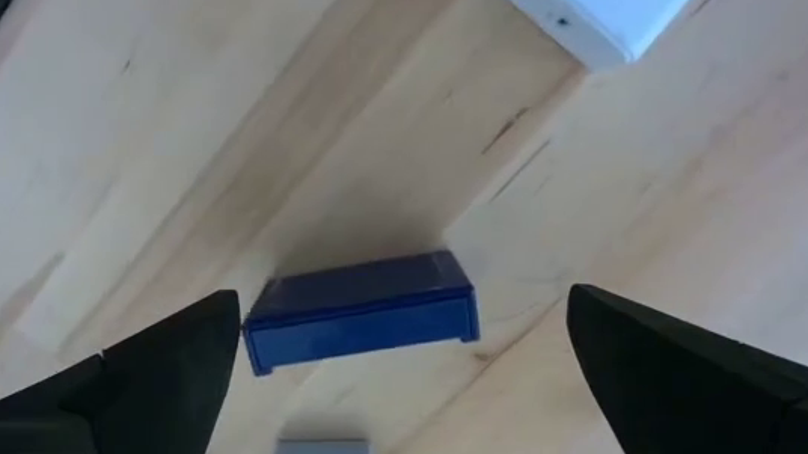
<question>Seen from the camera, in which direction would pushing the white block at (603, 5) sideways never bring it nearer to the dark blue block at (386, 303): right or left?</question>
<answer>right</answer>
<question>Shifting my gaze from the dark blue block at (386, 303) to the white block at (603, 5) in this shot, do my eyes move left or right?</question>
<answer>right</answer>
